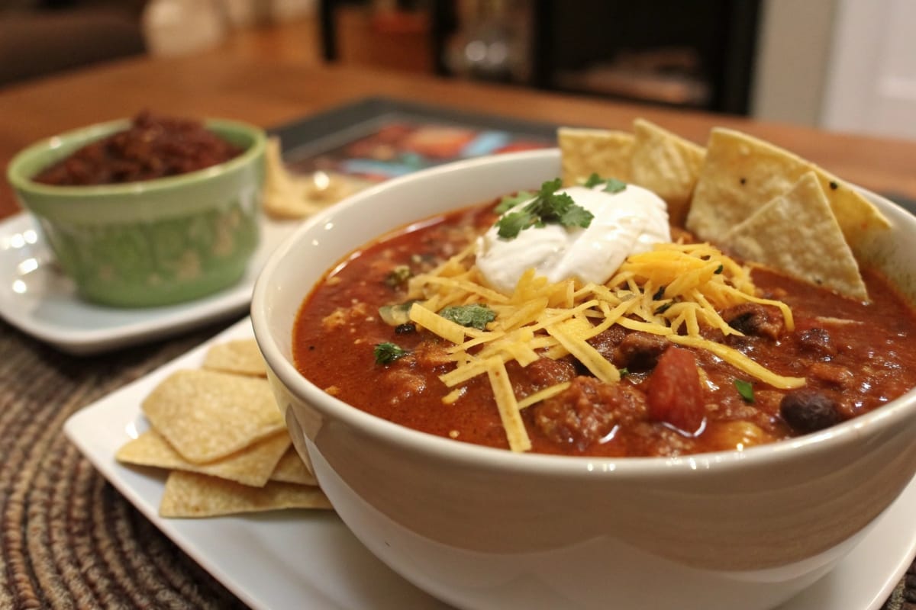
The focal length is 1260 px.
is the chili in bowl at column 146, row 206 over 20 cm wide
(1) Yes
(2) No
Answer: 2
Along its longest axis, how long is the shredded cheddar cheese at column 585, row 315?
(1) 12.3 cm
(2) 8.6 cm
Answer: 2
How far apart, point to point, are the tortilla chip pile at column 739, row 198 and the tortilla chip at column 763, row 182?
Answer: 0.7 cm
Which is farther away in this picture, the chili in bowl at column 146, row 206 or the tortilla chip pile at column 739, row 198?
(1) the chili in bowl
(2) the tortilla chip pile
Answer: 1
